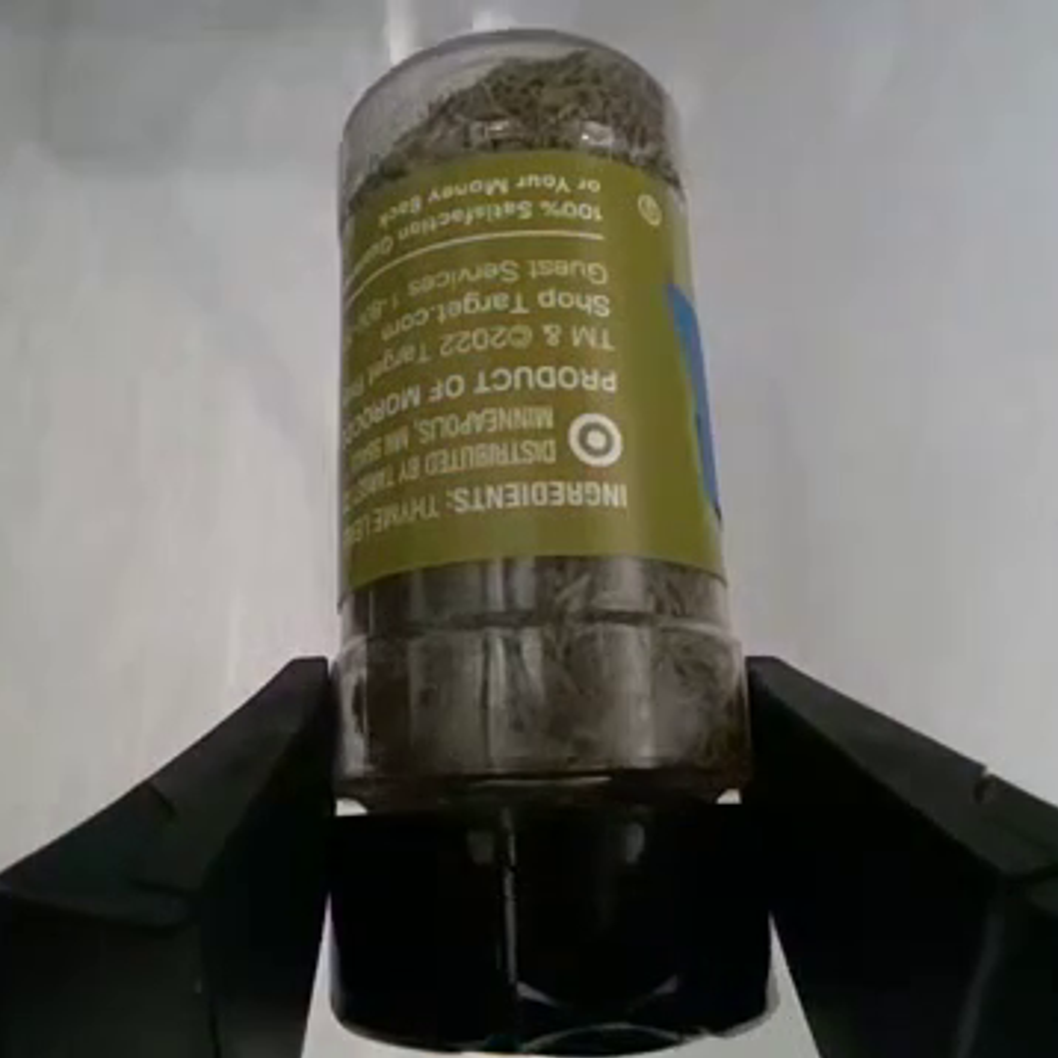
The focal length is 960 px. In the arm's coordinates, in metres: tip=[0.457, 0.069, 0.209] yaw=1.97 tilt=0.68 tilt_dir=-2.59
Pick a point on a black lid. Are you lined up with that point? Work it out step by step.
Black lid: at (545, 926)
Going straight down, the gripper lands at: (549, 699)
Gap right in the image ~ 0.000 m
Gap up in the image ~ -0.022 m
Image right, in the arm's axes = (cos(yaw), sin(yaw)) = (cos(1.97), sin(1.97)) = (-0.389, 0.921)
Image up, in the arm's axes = (-sin(yaw), cos(yaw)) = (-0.921, -0.389)
Move = gap right * image right + gap up * image up = 0.000 * (-0.389, 0.921) + (-0.022) * (-0.921, -0.389) = (0.020, 0.009) m
Target = tip + move = (0.457, 0.069) + (0.020, 0.009) = (0.477, 0.078) m
Distance to move = sqrt(0.020**2 + 0.009**2) = 0.022 m
Lined up (within 0.02 m)? 0.022 >= 0.02, so no
